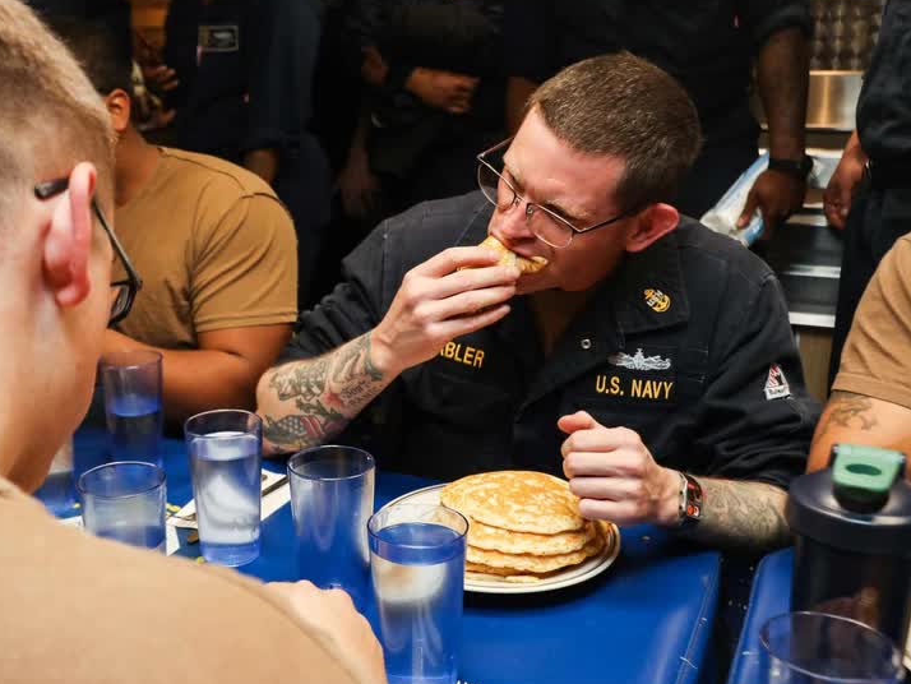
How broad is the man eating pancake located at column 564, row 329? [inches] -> Approx. 20.2 in.
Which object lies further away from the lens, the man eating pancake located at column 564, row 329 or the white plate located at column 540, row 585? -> The man eating pancake.
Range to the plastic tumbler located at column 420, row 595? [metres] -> Approx. 1.174 m.
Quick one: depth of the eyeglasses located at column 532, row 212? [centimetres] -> Approx. 160.0 cm.
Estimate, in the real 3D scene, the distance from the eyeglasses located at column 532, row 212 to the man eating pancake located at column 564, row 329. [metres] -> Approx. 0.158 m.
